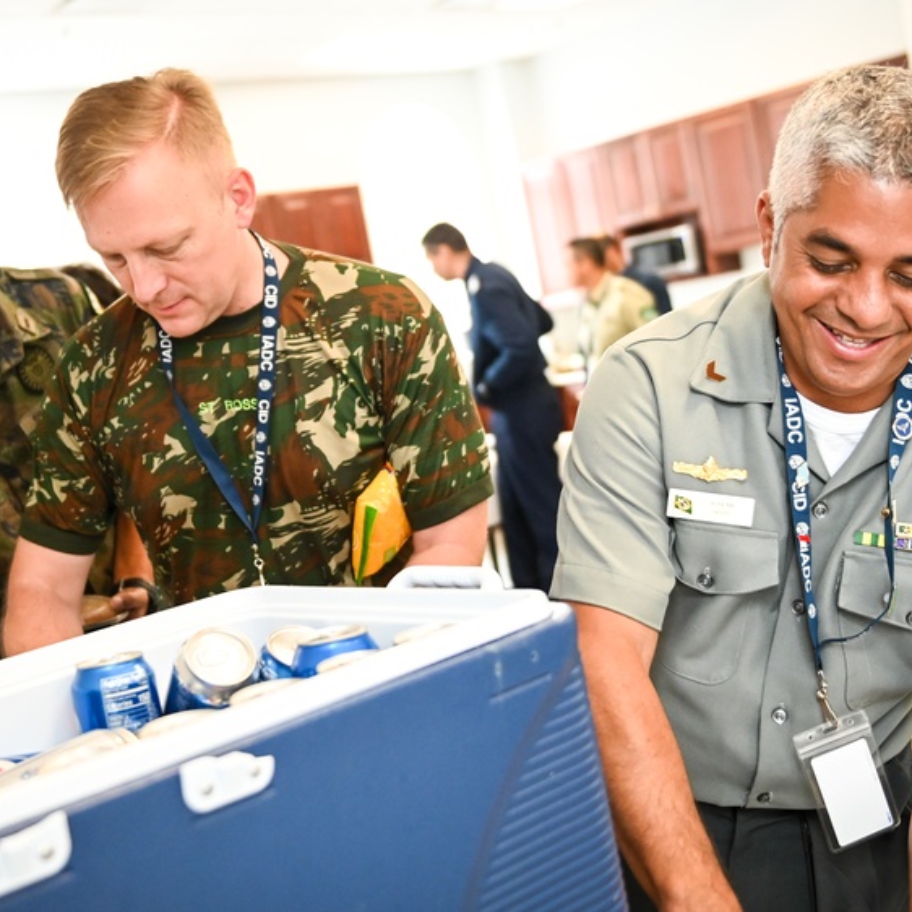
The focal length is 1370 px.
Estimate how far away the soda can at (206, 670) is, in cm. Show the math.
Opposite edges: (173, 670), (257, 670)
Real span ≈ 6.2 cm
Apparent span = 257 - 173 = 84 px
Depth = focal length × real span / apparent span = 1370 × 6.2 / 84 = 101.1 cm
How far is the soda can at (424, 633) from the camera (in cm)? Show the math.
Opposite edges: (392, 645), (448, 623)
Real span ≈ 4.0 cm
Apparent span = √((448 - 392)² + (645 - 623)²) = 60 px
Depth = focal length × real span / apparent span = 1370 × 4.0 / 60 = 91.3 cm
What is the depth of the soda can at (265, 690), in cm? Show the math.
Opposite edges: (228, 704), (300, 678)
Real span ≈ 5.2 cm
Apparent span = √((300 - 228)² + (704 - 678)²) = 77 px
Depth = focal length × real span / apparent span = 1370 × 5.2 / 77 = 92.5 cm
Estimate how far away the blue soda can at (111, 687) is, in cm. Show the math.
Opposite edges: (71, 692), (158, 692)
Real span ≈ 6.6 cm
Apparent span = 158 - 71 = 87 px
Depth = focal length × real span / apparent span = 1370 × 6.6 / 87 = 103.9 cm
